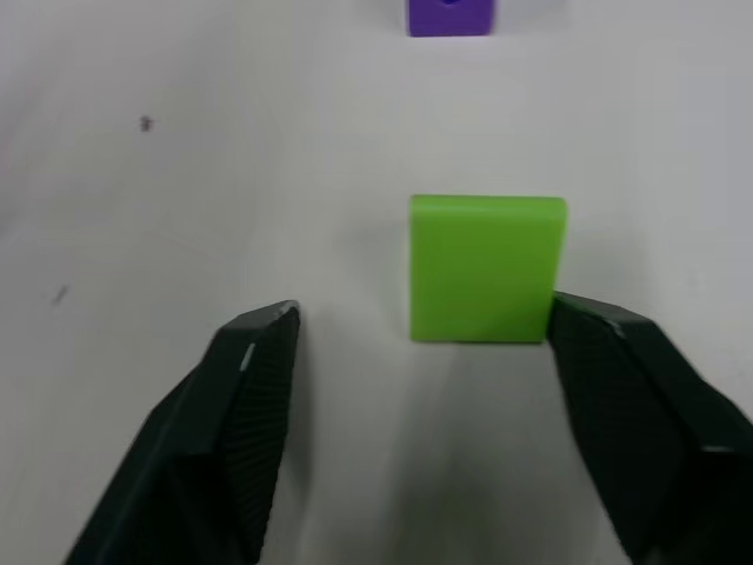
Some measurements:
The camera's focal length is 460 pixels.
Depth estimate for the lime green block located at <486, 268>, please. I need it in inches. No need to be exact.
Maybe 4 in.
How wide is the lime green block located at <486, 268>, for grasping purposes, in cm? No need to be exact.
Maybe 3 cm.
